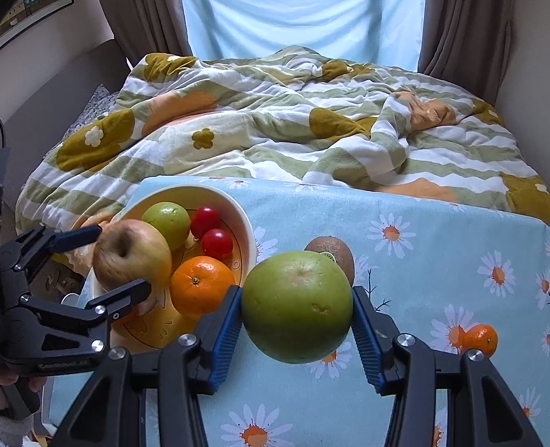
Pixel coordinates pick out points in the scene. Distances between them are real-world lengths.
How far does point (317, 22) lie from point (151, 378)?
1474 millimetres

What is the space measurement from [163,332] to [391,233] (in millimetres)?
257

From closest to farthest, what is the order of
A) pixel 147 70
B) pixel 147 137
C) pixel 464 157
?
pixel 464 157 → pixel 147 137 → pixel 147 70

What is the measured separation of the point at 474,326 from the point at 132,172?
2.616 feet

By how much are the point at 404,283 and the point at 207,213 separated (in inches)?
8.31

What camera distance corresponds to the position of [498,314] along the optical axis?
0.552ft

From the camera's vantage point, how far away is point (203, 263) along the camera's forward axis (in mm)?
198

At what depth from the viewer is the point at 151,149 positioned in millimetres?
633

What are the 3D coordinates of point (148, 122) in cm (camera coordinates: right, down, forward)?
(-42.3, -33.4, 69.4)

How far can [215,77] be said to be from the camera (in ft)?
2.30

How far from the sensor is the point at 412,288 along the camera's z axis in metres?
0.21

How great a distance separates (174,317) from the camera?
0.22 m

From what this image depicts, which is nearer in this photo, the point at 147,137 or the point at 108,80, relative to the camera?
the point at 147,137

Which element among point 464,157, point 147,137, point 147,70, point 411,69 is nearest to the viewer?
point 464,157

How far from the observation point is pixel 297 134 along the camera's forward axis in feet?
2.07

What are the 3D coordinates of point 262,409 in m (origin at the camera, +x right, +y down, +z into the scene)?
(-0.014, 0.158, 0.167)

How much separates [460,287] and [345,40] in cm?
136.2

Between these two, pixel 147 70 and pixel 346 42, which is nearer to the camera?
pixel 147 70

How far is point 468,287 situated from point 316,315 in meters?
0.22

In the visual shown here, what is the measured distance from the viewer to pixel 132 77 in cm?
79.2

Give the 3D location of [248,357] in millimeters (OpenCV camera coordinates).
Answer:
(-25, 118, 196)

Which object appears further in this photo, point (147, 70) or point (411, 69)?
point (411, 69)

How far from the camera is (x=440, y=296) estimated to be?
19.7 centimetres
